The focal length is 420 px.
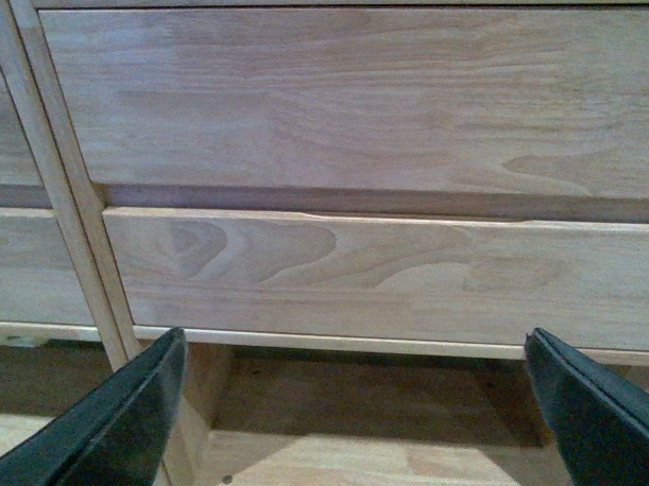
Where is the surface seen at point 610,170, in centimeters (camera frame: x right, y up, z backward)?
(22.0, 5.6, -32.7)

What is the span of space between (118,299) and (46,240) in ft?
0.283

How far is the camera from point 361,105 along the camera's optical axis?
1.019 feet

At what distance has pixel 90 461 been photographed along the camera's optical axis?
6.4cm

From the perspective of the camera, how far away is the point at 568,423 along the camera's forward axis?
8.6cm

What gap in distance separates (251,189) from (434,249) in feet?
0.551

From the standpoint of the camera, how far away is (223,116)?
1.055 feet

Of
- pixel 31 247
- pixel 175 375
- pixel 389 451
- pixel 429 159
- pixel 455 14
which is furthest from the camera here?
pixel 389 451

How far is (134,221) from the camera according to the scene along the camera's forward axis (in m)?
0.377

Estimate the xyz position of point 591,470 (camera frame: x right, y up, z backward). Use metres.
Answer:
(0.051, -0.044, -0.081)

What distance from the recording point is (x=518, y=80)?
0.968 ft

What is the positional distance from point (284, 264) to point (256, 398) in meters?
0.478

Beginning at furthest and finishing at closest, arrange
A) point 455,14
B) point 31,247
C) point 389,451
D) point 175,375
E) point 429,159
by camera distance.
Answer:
point 389,451 → point 31,247 → point 429,159 → point 455,14 → point 175,375

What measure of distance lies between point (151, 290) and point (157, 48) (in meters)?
0.228

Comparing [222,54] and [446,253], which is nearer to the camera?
[222,54]

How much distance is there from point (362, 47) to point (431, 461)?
642mm

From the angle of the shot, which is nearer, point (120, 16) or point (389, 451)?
point (120, 16)

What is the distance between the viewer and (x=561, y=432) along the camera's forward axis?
8.8 cm

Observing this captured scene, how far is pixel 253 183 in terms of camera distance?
1.153 feet

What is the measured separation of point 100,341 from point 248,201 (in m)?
0.244

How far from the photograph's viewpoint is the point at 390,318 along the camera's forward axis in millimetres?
418

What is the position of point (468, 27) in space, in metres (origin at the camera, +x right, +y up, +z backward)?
(0.095, 0.142, -0.279)

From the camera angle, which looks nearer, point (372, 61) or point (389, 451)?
point (372, 61)
